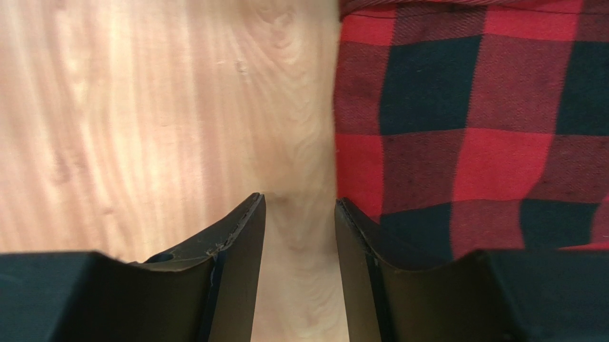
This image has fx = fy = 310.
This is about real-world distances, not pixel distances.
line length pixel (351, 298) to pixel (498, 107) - 121 millimeters
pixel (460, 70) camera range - 145 millimeters
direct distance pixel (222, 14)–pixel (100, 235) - 120 millimeters
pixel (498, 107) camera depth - 150 millimeters
